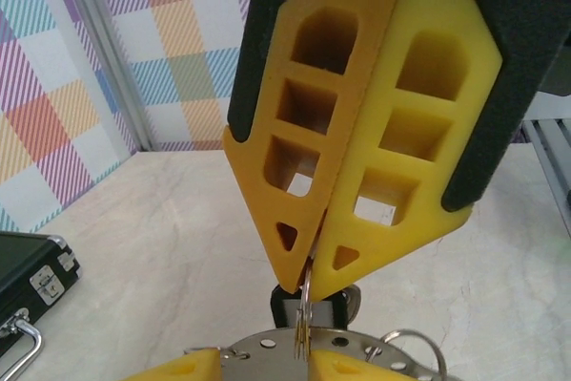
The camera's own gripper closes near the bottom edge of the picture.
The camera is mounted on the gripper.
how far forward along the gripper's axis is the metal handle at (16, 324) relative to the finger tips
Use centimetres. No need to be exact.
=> ~23 cm
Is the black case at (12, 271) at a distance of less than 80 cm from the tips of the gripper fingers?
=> yes
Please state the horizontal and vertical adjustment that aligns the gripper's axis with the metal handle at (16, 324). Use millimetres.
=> left 250 mm; down 180 mm
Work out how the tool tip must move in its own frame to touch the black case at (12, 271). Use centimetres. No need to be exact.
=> left 26 cm; down 14 cm; forward 27 cm
